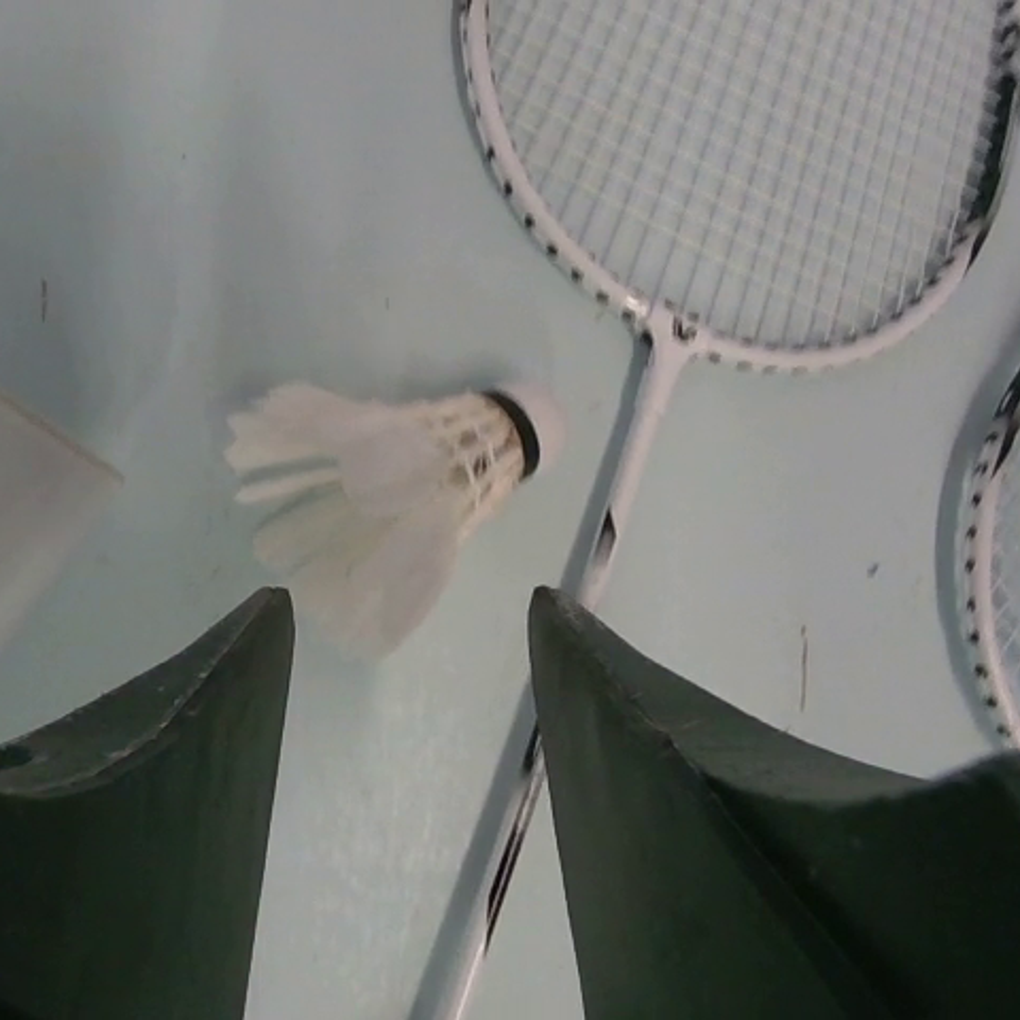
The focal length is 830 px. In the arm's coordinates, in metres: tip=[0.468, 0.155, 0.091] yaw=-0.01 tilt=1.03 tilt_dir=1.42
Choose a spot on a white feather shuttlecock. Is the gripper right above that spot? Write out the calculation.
White feather shuttlecock: at (396, 479)
Spot straight below the gripper: (354, 612)
Gap right in the image ≈ 0.006 m
Gap up in the image ≈ 0.030 m
Image right, in the arm's axes = (cos(yaw), sin(yaw)) = (cos(-0.01), sin(-0.01)) = (1.000, -0.010)
Image up, in the arm's axes = (-sin(yaw), cos(yaw)) = (0.010, 1.000)
Move = gap right × image right + gap up × image up = 0.006 × (1.000, -0.010) + 0.030 × (0.010, 1.000) = (0.006, 0.030) m
New position = tip + move = (0.468, 0.155) + (0.006, 0.030) = (0.474, 0.185) m
Distance to move = √(0.006² + 0.030²) = 0.031 m
Lined up (within 0.02 m)? 0.031 ≥ 0.02, so no
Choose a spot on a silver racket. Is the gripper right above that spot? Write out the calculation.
Silver racket: at (746, 149)
Spot straight below the gripper: (354, 612)
Gap right in the image ≈ 0.123 m
Gap up in the image ≈ 0.143 m
Image right, in the arm's axes = (cos(yaw), sin(yaw)) = (cos(-0.01), sin(-0.01)) = (1.000, -0.010)
Image up, in the arm's axes = (-sin(yaw), cos(yaw)) = (0.010, 1.000)
Move = gap right × image right + gap up × image up = 0.123 × (1.000, -0.010) + 0.143 × (0.010, 1.000) = (0.124, 0.142) m
New position = tip + move = (0.468, 0.155) + (0.124, 0.142) = (0.592, 0.297) m
Distance to move = √(0.124² + 0.142²) = 0.189 m
Lined up (within 0.02 m)? 0.189 ≥ 0.02, so no
